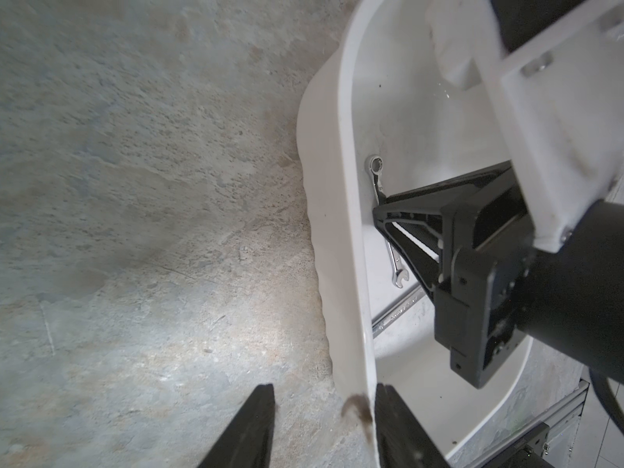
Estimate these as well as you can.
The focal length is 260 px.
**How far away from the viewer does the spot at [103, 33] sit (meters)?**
0.111 meters

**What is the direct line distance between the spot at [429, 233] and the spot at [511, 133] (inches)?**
2.7 inches

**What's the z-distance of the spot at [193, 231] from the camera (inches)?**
5.4 inches

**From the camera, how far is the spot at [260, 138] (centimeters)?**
14.3 centimeters

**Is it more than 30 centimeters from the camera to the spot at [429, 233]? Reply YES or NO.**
NO

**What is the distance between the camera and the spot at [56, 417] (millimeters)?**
124 millimeters

